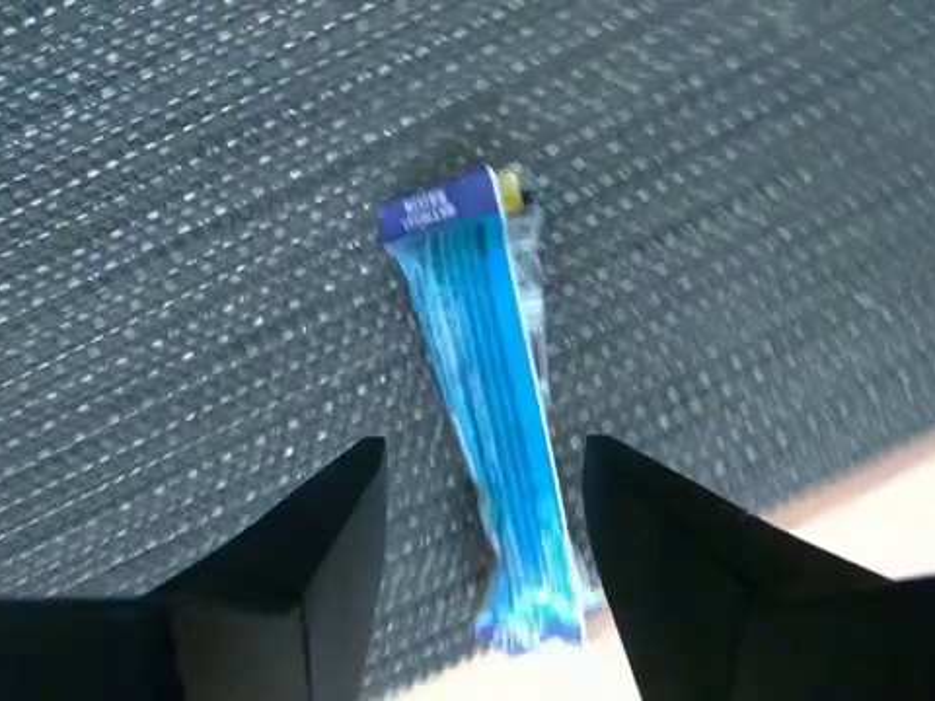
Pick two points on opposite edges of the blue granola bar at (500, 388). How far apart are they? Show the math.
Physical size: about 13.2 cm
Edge pixels: (450, 179), (562, 643)
Apparent size = sqrt((562 - 450)^2 + (643 - 179)^2) = 477 px
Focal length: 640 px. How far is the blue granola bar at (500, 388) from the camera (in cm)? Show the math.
Depth = focal length * physical size / apparent size = 640 * 13.2 / 477 = 17.7 cm
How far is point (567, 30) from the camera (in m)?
0.166
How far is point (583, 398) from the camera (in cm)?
18.9
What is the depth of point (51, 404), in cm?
17.0
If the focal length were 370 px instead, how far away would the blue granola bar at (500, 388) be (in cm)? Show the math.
Depth = focal length * physical size / apparent size = 370 * 13.2 / 477 = 10.2 cm
